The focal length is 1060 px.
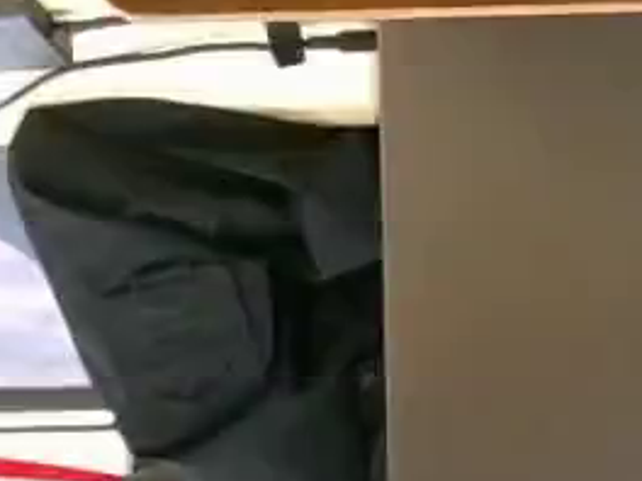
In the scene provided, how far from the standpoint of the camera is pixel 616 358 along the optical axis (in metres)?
0.304

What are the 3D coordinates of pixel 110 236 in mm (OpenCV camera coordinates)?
(-112, -1, 563)

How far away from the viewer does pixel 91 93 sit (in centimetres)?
58.1

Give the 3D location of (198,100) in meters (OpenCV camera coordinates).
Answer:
(-0.068, -0.077, 0.592)

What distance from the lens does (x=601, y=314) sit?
0.313 metres

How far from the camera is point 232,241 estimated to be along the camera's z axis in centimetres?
58.5

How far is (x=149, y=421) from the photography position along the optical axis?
0.589m

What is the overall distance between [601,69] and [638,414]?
5.01 inches

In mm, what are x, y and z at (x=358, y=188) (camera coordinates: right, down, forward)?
(22, -29, 606)

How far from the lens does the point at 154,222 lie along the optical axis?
0.569 metres

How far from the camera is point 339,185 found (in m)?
0.603

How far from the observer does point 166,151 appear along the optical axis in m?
0.581

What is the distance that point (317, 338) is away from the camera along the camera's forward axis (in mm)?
607

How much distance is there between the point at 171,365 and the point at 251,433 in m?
0.060

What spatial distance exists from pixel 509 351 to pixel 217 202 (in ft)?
0.973
